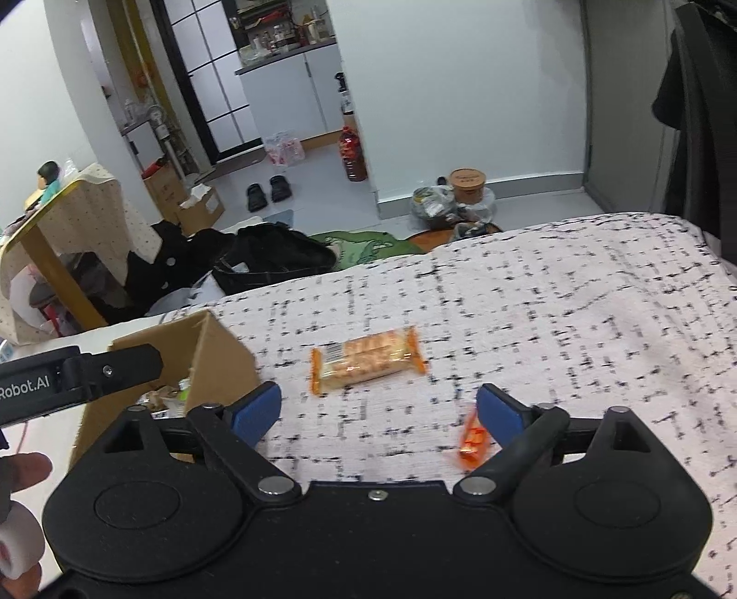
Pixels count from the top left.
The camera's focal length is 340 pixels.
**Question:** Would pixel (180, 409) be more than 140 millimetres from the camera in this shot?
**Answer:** Yes.

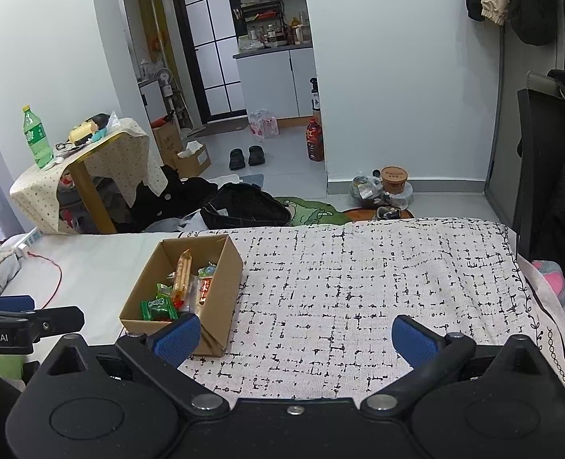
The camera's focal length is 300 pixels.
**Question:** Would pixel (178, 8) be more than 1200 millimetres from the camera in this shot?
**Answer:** Yes.

